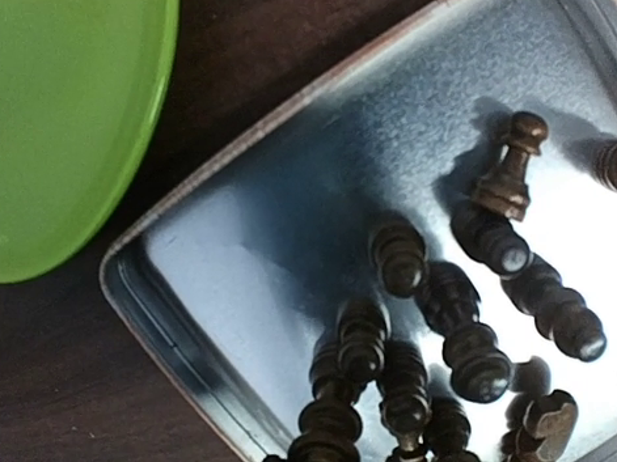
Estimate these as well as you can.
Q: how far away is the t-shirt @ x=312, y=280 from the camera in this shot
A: no t-shirt in this image
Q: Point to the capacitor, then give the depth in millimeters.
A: no capacitor visible
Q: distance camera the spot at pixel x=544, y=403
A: around 110mm
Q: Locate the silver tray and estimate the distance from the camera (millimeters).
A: x=277, y=202, 122mm
